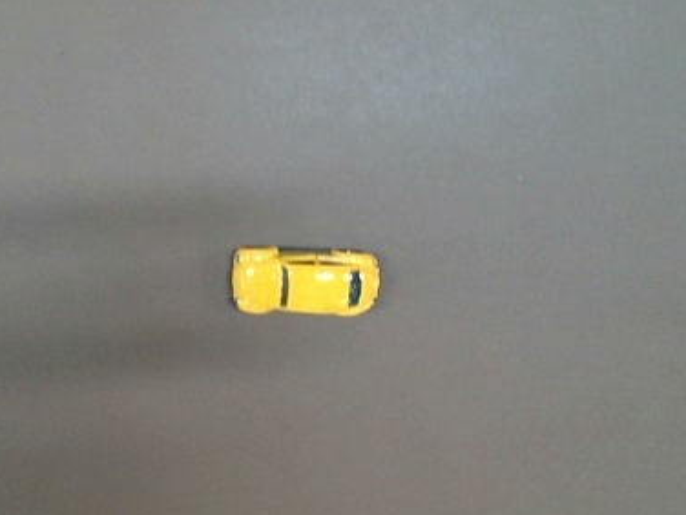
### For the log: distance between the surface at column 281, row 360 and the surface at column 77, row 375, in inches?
6.3 in.

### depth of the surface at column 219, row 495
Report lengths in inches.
21.9 in.

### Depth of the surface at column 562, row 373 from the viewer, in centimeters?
56.2 cm.

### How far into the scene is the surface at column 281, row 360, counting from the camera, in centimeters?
54.1 cm.

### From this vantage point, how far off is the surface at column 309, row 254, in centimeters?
51.7 cm.

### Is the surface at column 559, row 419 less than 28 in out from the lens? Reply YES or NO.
YES.

